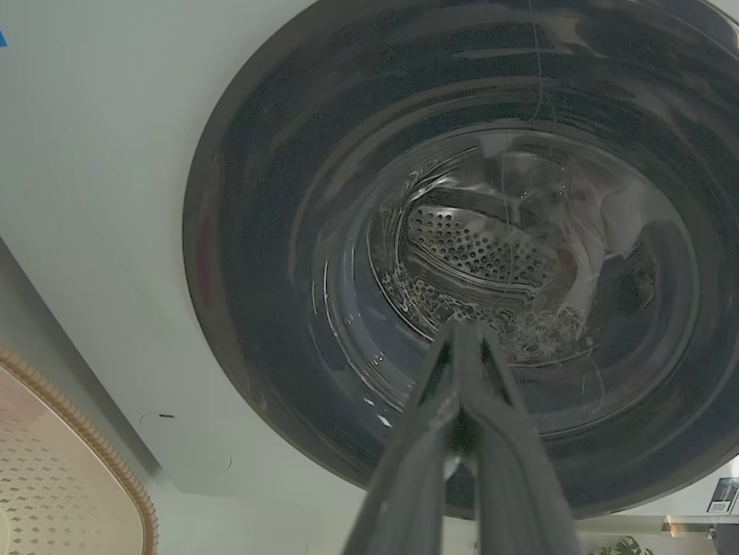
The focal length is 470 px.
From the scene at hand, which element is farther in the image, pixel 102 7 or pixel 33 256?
pixel 33 256

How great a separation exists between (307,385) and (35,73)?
0.308m

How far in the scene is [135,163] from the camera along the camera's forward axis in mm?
397

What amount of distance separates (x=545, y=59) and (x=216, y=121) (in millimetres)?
209

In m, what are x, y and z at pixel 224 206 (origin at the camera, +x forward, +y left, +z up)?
(0.362, 0.101, 0.050)

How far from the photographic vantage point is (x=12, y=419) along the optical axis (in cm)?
40.4

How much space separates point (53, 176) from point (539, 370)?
1.492ft

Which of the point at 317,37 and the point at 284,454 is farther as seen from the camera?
the point at 284,454

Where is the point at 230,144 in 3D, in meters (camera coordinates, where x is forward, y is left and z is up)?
(0.337, 0.089, 0.086)

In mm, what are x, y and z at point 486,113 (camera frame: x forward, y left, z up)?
(306, -77, 107)

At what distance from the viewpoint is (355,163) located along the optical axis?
343 mm

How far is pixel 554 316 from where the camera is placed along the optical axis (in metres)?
0.415

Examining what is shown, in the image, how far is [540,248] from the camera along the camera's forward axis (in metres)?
0.389

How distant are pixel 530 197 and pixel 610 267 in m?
0.091

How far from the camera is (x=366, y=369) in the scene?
1.456 feet

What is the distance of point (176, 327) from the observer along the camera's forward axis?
480 millimetres

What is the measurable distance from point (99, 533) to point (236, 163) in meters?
0.373

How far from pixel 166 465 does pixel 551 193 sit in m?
0.574

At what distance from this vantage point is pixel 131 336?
0.507 metres

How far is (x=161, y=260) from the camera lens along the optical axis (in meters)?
0.439
